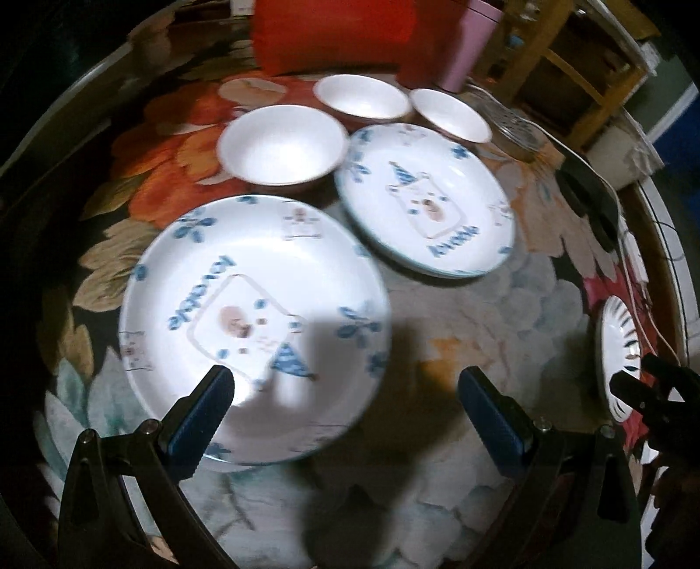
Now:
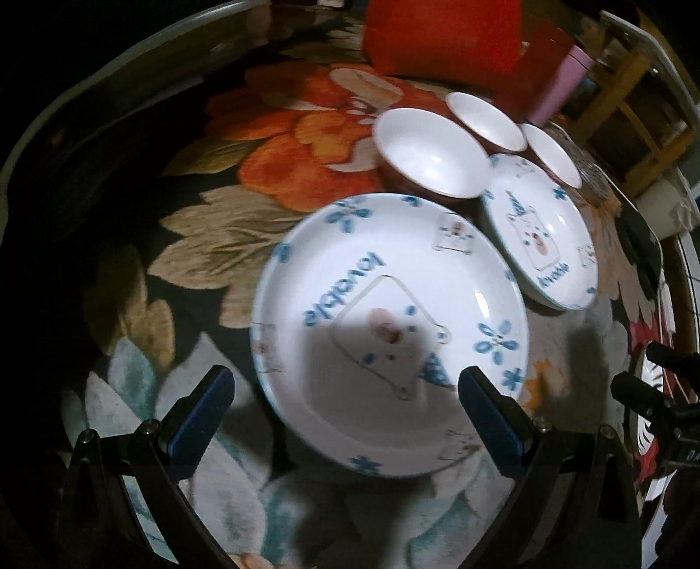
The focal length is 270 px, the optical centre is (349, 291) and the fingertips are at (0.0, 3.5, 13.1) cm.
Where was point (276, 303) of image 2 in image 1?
[141, 314]
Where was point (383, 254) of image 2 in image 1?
[234, 255]
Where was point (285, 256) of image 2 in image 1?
[142, 274]
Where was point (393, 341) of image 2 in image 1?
[244, 335]
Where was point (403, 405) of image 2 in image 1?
[258, 396]
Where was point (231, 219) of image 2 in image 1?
[124, 249]
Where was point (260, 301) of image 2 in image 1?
[125, 314]
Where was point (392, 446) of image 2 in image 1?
[248, 436]
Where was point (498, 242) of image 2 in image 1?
[351, 219]
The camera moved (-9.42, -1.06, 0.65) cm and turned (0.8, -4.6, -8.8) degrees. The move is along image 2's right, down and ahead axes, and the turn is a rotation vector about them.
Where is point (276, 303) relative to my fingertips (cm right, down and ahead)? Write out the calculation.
In image 1: (141, 314)
Lens distortion: too large to triangulate
Depth by eye ≈ 15.7 cm
Right of the camera = (x - centre x) · depth / focal length = (276 - 349) · 15.7 / 270 = -4.2 cm
Down from the camera = (y - centre y) · depth / focal length = (303 - 291) · 15.7 / 270 = 0.7 cm
From the fingertips = (right, down, depth) - fingertips = (-4.2, 0.7, 15.7) - (0.0, 3.5, 13.1) = (-4.2, -2.8, 2.6) cm
Would the fingertips close on that exact spot? no
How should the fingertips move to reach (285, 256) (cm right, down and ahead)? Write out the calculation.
In image 1: (142, 274)
Lens distortion: too large to triangulate
Depth by eye ≈ 15.8 cm
Right of the camera = (x - centre x) · depth / focal length = (285 - 349) · 15.8 / 270 = -3.7 cm
Down from the camera = (y - centre y) · depth / focal length = (256 - 291) · 15.8 / 270 = -2.0 cm
From the fingertips = (right, down, depth) - fingertips = (-3.7, -2.0, 15.8) - (0.0, 3.5, 13.1) = (-3.7, -5.5, 2.7) cm
Would the fingertips close on that exact spot? no
